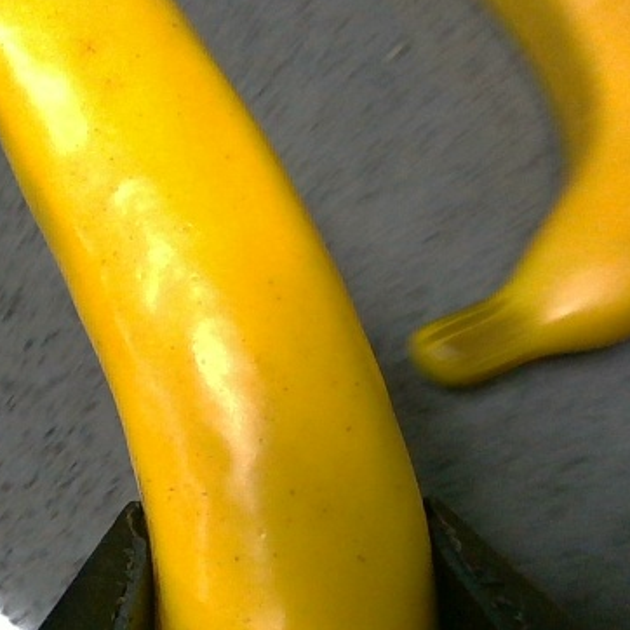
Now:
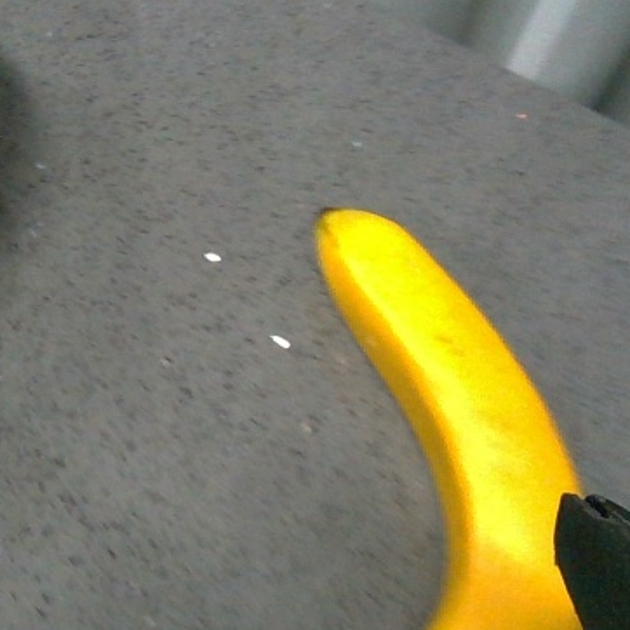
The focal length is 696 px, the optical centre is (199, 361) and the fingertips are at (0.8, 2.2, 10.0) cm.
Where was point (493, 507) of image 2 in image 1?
[629, 70]
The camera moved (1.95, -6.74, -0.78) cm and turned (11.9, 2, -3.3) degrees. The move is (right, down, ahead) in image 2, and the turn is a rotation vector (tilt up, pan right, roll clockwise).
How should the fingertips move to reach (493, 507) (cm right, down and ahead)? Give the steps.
Match in image 1: (629, 70)
Lens distortion: small
With the camera's turn undone = (629, 70) rotated by (-11.9, -2, 3.3) degrees = (584, 254)
Disparity in y = 254 - 507 = -253 px
Pixels from centre = 254 - 361 = -107 px
Depth = (focal length × move down - pixels from centre × move ahead) / disparity = (696 × (-6.74) - (-107) × (-0.78)) / (-253) = (-4691.04 - 83.46) / (-253) = -4774.5 / (-253) = 18.9 cm
Right of the camera = (x - centre x) × depth / focal length = (493 - 199) × 18.9 / 696 = 8.0 cm
Down from the camera = (y - centre y) × depth / focal length = (507 - 361) × 18.9 / 696 = 4.0 cm
Offset = (right, down, depth) - fingertips = (8.0, 4.0, 18.9) - (0.8, 2.2, 10.0) = (7.2, 1.8, 8.9) cm
Between the fingers? no
